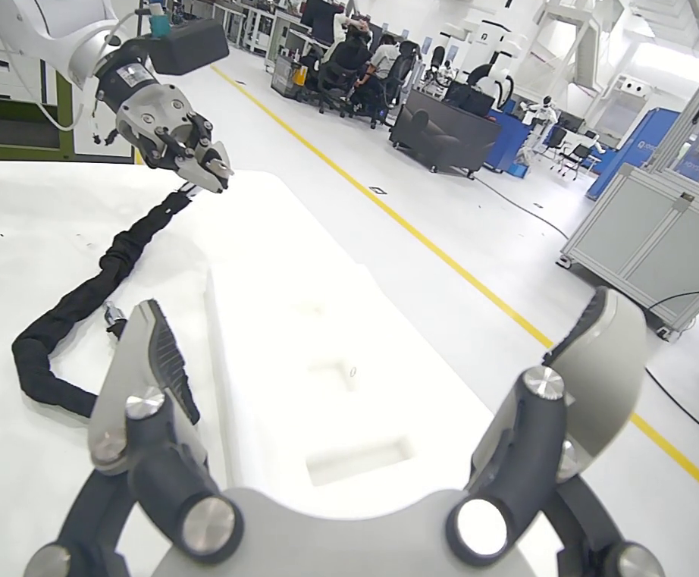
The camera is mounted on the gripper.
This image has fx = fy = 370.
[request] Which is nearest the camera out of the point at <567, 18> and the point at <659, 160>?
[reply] The nearer one is the point at <659, 160>.
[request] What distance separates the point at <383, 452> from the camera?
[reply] Approximately 1.0 ft.
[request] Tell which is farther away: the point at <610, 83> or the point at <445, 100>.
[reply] The point at <610, 83>, I'd say.
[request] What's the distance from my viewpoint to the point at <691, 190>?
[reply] Its depth is about 7.4 ft.
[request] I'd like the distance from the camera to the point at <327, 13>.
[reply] Roughly 13.0 ft from the viewpoint.
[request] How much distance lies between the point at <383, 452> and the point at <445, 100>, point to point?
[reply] Roughly 12.9 ft in a straight line.
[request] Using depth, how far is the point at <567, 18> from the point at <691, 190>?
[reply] ~16.8 ft
